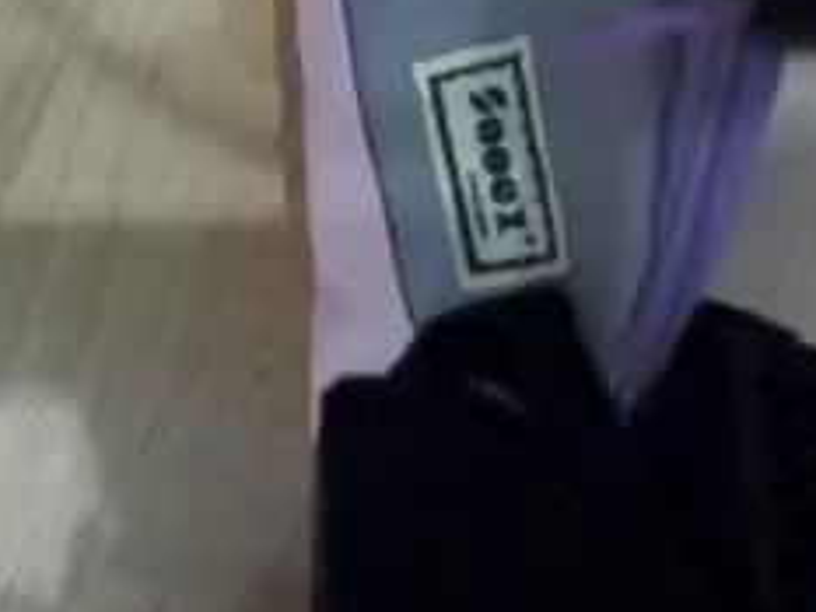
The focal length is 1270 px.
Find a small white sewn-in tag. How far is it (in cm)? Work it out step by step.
Pixel: (478, 82)
Edge pixels: (439, 177), (549, 154)
Apparent span = √((549 − 439)² + (177 − 154)²) = 112 px
Physical span ≈ 1.7 cm
Distance from the camera = focal length × physical span / apparent span = 1270 × 1.7 / 112 = 19.3 cm
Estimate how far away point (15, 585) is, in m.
0.239
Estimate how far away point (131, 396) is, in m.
0.247
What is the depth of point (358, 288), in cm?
20.6
